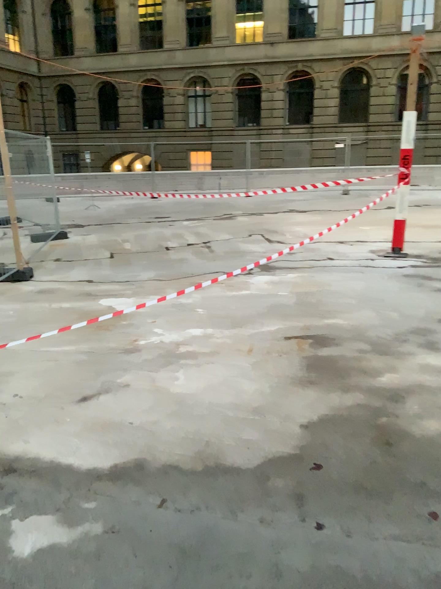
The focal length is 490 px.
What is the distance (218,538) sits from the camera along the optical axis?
2008 mm

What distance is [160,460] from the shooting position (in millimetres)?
2566

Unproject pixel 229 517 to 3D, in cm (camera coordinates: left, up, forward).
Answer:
(-4, -100, 212)

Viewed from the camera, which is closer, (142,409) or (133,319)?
(142,409)

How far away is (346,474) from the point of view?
238 centimetres

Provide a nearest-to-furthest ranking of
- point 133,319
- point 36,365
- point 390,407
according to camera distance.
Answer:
point 390,407
point 36,365
point 133,319

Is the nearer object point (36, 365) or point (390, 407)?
point (390, 407)

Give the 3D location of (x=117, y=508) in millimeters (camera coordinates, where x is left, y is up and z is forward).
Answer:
(465, -999, 2213)

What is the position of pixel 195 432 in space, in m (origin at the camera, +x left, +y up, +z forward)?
(0.14, -0.83, 2.82)

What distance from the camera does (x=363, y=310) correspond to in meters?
4.80

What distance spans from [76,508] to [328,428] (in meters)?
1.41

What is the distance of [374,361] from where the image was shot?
12.0 feet

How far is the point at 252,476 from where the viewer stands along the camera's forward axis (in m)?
2.40

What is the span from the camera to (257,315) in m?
4.84

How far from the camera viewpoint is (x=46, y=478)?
246cm

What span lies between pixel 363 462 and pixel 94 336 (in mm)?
2734

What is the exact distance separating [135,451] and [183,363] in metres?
1.17

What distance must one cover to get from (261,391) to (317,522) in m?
1.25

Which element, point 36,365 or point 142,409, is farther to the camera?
point 36,365

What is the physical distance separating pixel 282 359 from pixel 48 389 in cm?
173

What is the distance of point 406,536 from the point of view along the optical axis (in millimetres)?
1983

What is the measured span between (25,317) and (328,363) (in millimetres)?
2982

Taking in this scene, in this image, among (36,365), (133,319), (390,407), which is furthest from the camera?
(133,319)
